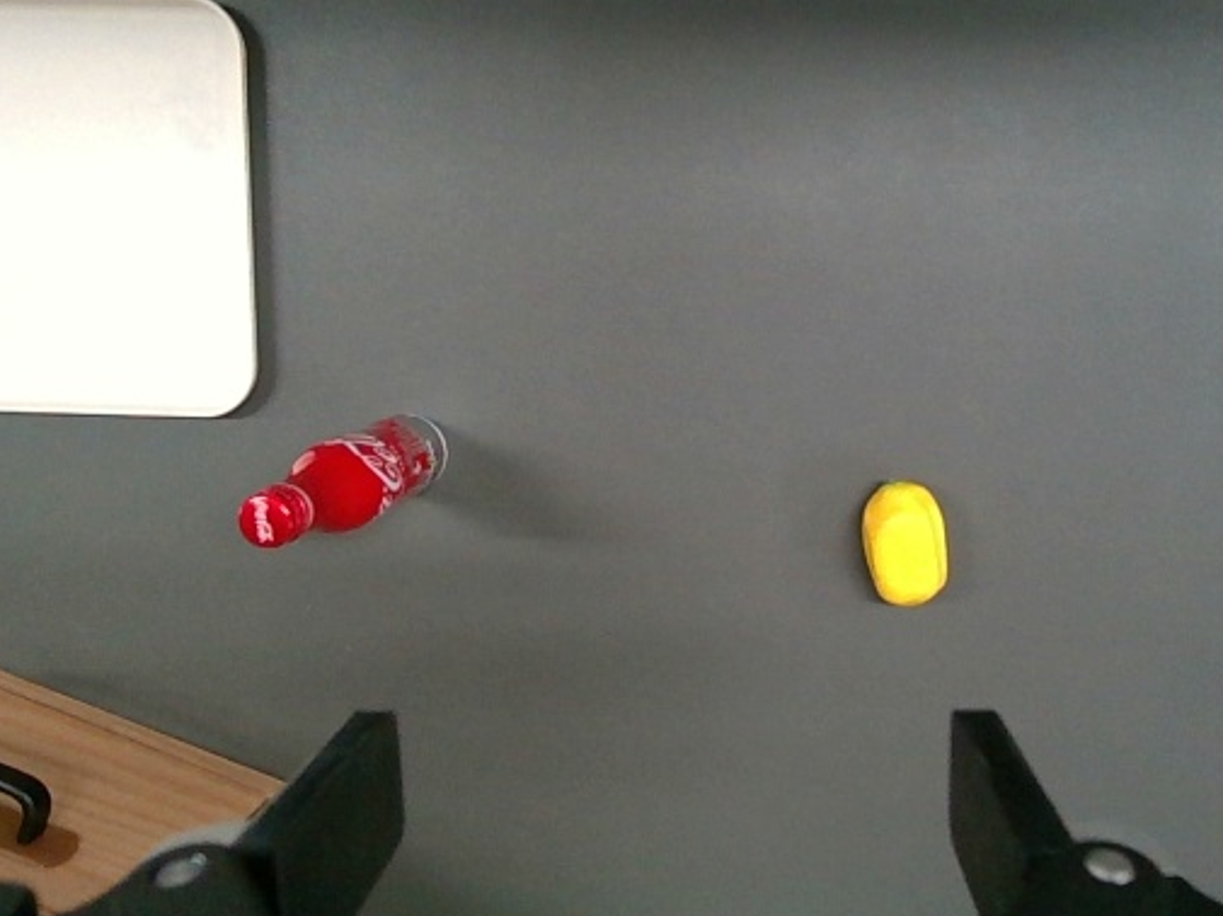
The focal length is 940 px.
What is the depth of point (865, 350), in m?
0.605
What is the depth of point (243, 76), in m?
0.587
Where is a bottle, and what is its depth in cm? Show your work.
Position in the image: (354, 478)
Opposite edges: (327, 443), (358, 527)
Size in the image = √((358 − 327)² + (527 − 443)²) = 90 px
Physical size ≈ 5.0 cm
Depth = focal length × physical size / size in the image = 940 × 5.0 / 90 = 52.2 cm
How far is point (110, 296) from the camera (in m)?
0.610
